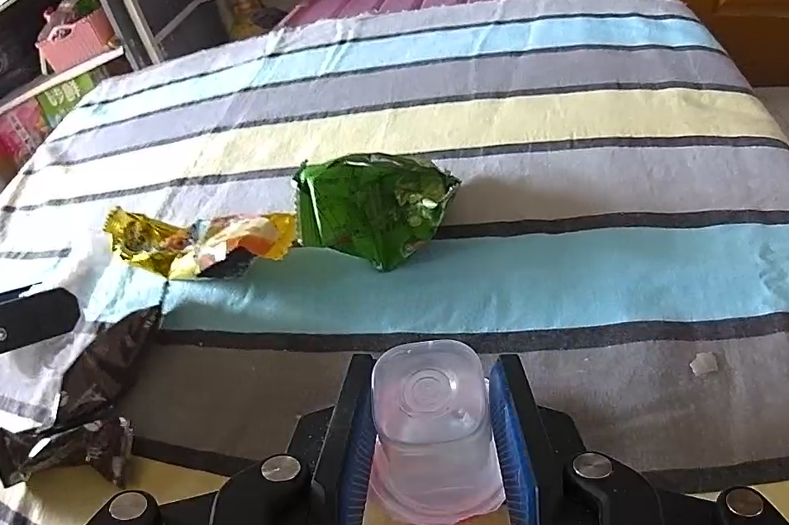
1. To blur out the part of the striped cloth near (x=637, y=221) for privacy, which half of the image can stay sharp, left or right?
Left.
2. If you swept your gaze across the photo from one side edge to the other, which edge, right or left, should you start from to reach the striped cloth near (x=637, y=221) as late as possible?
Left.
